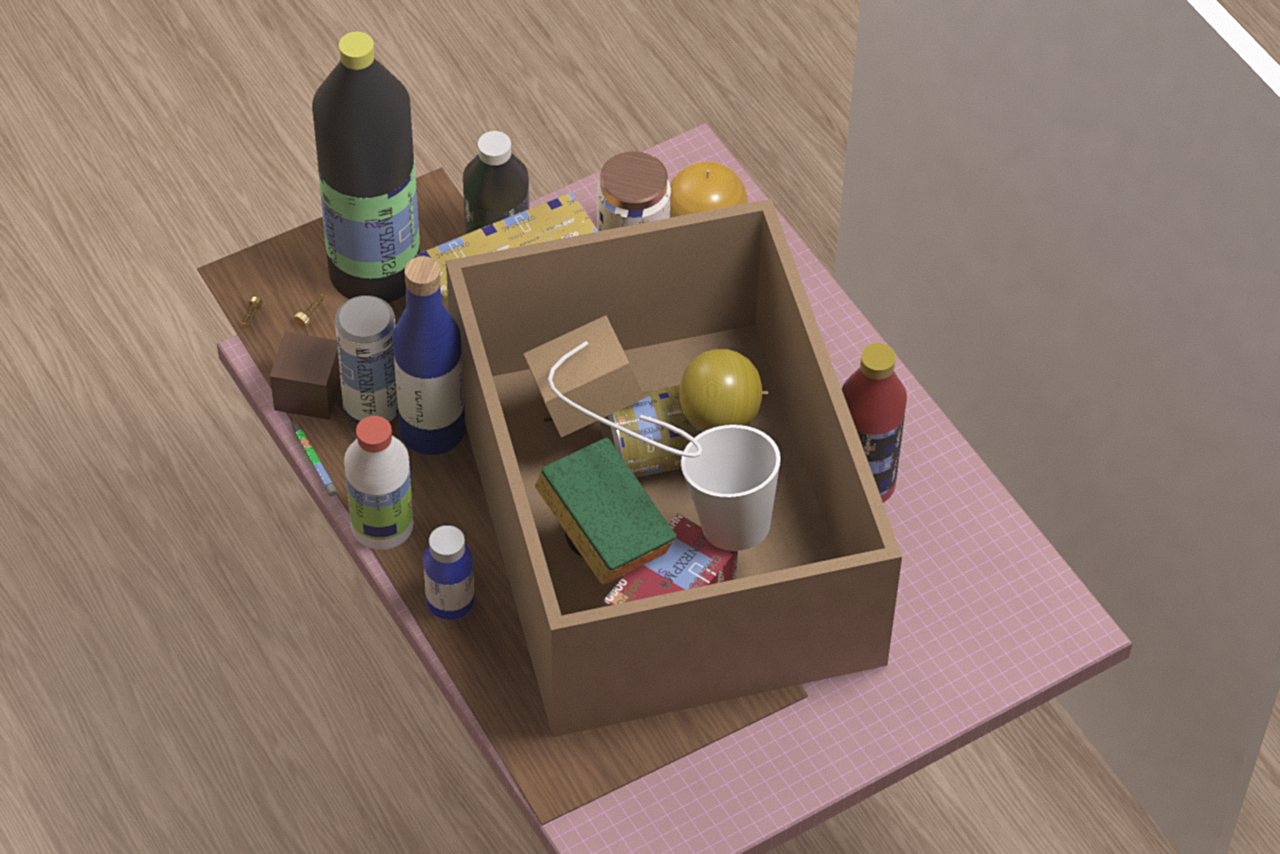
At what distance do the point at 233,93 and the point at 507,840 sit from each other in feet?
3.627

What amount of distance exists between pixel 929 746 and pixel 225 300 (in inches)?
31.48

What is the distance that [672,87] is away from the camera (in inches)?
161.07

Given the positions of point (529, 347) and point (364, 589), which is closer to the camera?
point (529, 347)

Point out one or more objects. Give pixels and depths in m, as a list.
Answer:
- cup (733, 484): 2.881 m
- block (306, 376): 2.996 m

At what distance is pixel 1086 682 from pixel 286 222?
3.717ft

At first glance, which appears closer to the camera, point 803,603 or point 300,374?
point 803,603

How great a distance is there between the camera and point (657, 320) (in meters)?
3.056

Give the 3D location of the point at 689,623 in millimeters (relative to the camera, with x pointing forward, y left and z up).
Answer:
(2744, -41, -163)

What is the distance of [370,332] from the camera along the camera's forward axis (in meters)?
2.923

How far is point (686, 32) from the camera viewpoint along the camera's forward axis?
414.6cm

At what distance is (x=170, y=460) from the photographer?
3746mm

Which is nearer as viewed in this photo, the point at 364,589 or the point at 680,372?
the point at 680,372

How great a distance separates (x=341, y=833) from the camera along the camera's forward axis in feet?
11.368

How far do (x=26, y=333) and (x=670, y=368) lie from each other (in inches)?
42.56

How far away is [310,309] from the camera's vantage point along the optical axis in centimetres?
309.6

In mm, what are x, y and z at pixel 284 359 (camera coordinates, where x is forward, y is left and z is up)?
(3007, 323, 61)

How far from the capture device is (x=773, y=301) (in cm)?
299.8
